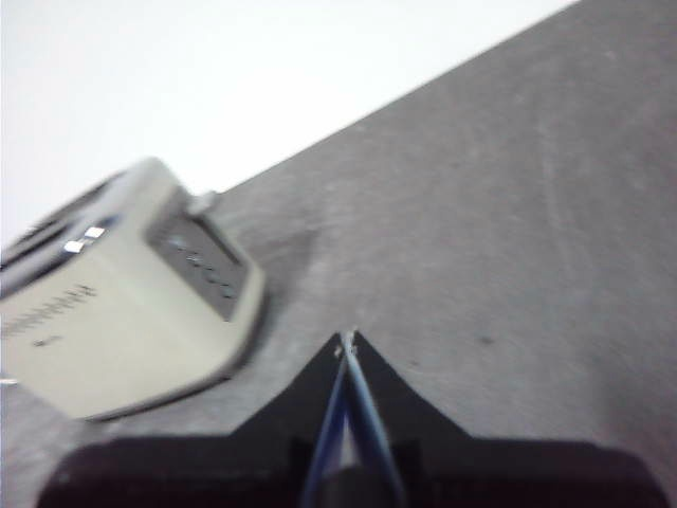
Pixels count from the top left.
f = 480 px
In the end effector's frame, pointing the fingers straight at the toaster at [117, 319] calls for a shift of 18 cm left and 12 cm down.
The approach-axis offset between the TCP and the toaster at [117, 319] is 24 cm.
